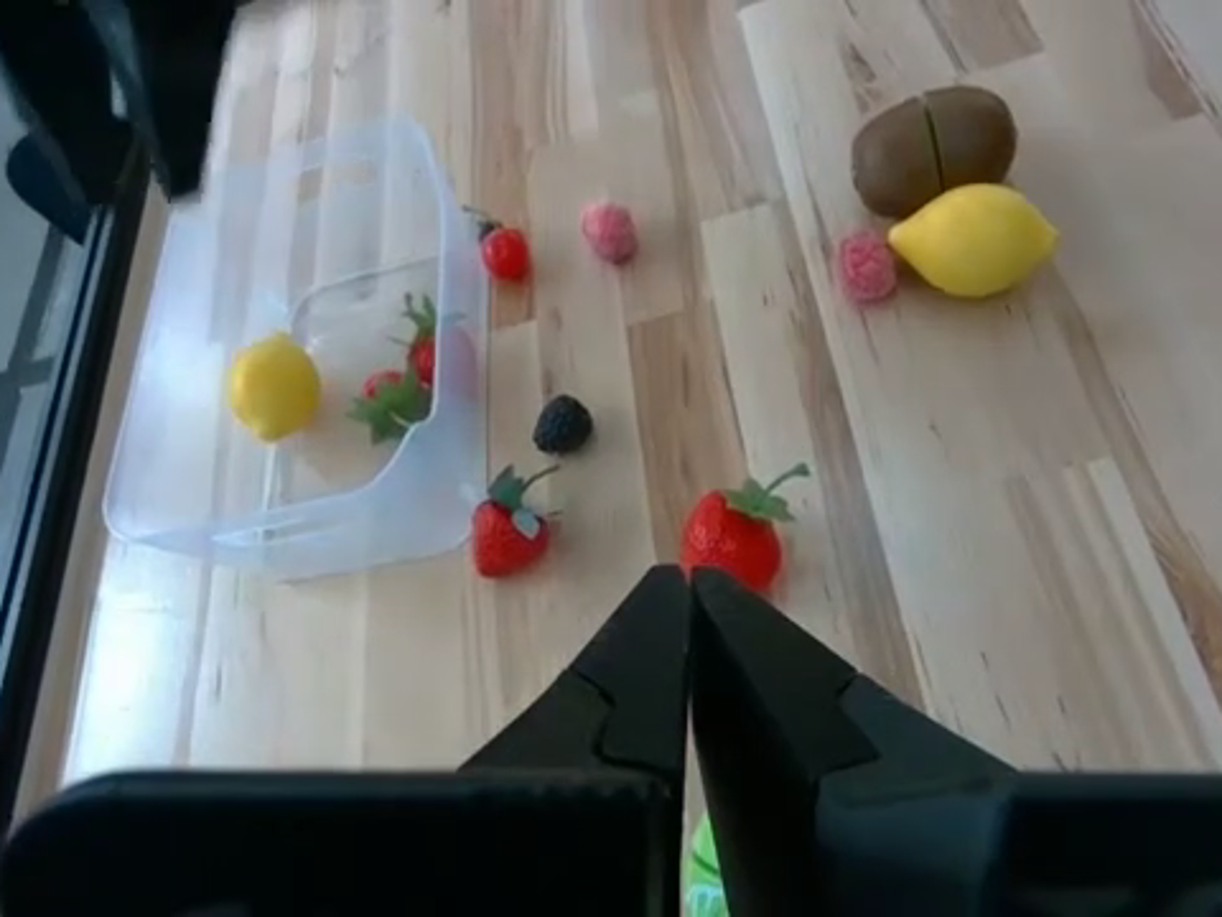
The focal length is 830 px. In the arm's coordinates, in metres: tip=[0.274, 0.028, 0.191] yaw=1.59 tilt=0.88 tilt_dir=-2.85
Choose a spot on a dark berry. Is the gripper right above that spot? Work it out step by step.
Dark berry: at (563, 429)
Going straight down, the gripper lands at: (840, 783)
Offset right in the image ≈ -0.096 m
Offset up in the image ≈ 0.142 m
Image right, in the arm's axes = (cos(yaw), sin(yaw)) = (cos(1.59), sin(1.59)) = (-0.019, 1.000)
Image up, in the arm's axes = (-sin(yaw), cos(yaw)) = (-1.000, -0.019)
Move = offset right × image right + offset up × image up = -0.096 × (-0.019, 1.000) + 0.142 × (-1.000, -0.019) = (-0.140, -0.099) m
Target = tip + move = (0.274, 0.028) + (-0.140, -0.099) = (0.134, -0.071) m
Distance to move = √((-0.140)² + (-0.099)²) = 0.171 m
Lined up (within 0.02 m)? 0.171 ≥ 0.02, so no
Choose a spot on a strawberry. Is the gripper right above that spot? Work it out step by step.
Strawberry: at (729, 538)
Going straight down, the gripper lands at: (840, 783)
Offset right in the image ≈ -0.027 m
Offset up in the image ≈ 0.080 m
Image right, in the arm's axes = (cos(yaw), sin(yaw)) = (cos(1.59), sin(1.59)) = (-0.019, 1.000)
Image up, in the arm's axes = (-sin(yaw), cos(yaw)) = (-1.000, -0.019)
Move = offset right × image right + offset up × image up = -0.027 × (-0.019, 1.000) + 0.080 × (-1.000, -0.019) = (-0.079, -0.029) m
Target = tip + move = (0.274, 0.028) + (-0.079, -0.029) = (0.195, -0.001) m
Distance to move = √((-0.079)² + (-0.029)²) = 0.084 m
Lined up (within 0.02 m)? 0.084 ≥ 0.02, so no
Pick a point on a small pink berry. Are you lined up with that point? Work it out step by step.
Small pink berry: at (604, 220)
Going straight down, the gripper lands at: (840, 783)
Offset right in the image ≈ -0.078 m
Offset up in the image ≈ 0.251 m
Image right, in the arm's axes = (cos(yaw), sin(yaw)) = (cos(1.59), sin(1.59)) = (-0.019, 1.000)
Image up, in the arm's axes = (-sin(yaw), cos(yaw)) = (-1.000, -0.019)
Move = offset right × image right + offset up × image up = -0.078 × (-0.019, 1.000) + 0.251 × (-1.000, -0.019) = (-0.250, -0.083) m
Target = tip + move = (0.274, 0.028) + (-0.250, -0.083) = (0.024, -0.055) m
Distance to move = √((-0.250)² + (-0.083)²) = 0.263 m
Lined up (within 0.02 m)? 0.263 ≥ 0.02, so no
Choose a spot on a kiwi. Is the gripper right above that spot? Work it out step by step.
Kiwi: at (933, 143)
Going straight down, the gripper lands at: (840, 783)
Offset right in the image ≈ 0.067 m
Offset up in the image ≈ 0.233 m
Image right, in the arm's axes = (cos(yaw), sin(yaw)) = (cos(1.59), sin(1.59)) = (-0.019, 1.000)
Image up, in the arm's axes = (-sin(yaw), cos(yaw)) = (-1.000, -0.019)
Move = offset right × image right + offset up × image up = 0.067 × (-0.019, 1.000) + 0.233 × (-1.000, -0.019) = (-0.234, 0.063) m
Target = tip + move = (0.274, 0.028) + (-0.234, 0.063) = (0.040, 0.091) m
Distance to move = √((-0.234)² + 0.063²) = 0.242 m
Lined up (within 0.02 m)? 0.242 ≥ 0.02, so no
